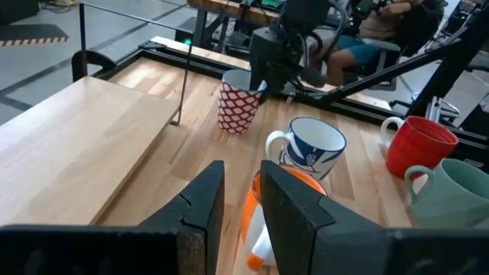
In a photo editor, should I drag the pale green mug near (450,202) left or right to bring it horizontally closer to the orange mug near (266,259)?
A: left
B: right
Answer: A: left
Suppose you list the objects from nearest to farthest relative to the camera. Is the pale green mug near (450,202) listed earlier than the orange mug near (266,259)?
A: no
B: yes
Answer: A: no
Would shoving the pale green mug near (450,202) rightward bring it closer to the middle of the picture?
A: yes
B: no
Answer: B: no
